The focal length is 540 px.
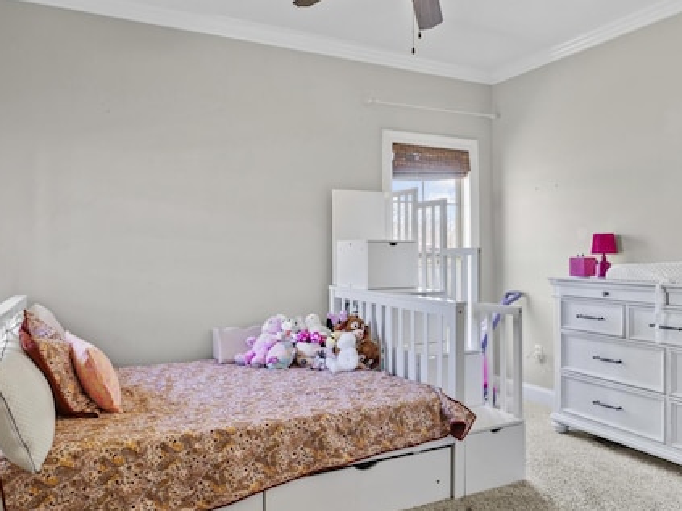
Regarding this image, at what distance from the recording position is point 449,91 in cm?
436

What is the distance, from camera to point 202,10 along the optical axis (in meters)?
3.34

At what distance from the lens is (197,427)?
2.00m

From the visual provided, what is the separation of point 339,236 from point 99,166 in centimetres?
159

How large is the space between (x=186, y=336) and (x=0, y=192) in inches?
50.8

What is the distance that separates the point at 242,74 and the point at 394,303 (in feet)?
5.98

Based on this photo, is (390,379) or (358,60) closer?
(390,379)

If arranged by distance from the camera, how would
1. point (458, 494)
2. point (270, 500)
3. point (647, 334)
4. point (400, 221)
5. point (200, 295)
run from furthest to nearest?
point (400, 221), point (200, 295), point (647, 334), point (458, 494), point (270, 500)

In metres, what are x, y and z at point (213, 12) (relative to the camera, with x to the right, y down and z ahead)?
(-0.78, -1.49, 3.37)

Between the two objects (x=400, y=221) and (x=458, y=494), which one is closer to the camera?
(x=458, y=494)

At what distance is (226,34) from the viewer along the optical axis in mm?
3510

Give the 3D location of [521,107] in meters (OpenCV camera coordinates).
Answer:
(1.42, -1.16, 4.30)

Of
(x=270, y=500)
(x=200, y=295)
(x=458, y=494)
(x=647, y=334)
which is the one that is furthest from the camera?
(x=200, y=295)

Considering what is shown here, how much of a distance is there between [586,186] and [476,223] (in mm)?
932

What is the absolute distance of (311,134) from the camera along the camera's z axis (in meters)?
3.80

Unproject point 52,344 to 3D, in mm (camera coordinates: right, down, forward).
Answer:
(-1109, 342, 2090)

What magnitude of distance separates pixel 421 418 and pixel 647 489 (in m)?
1.18

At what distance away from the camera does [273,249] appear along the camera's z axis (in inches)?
144

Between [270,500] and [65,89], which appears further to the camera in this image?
[65,89]

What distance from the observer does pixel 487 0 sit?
321cm

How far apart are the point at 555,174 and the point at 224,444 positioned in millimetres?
3121

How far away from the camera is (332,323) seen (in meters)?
3.41

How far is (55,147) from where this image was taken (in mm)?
3077
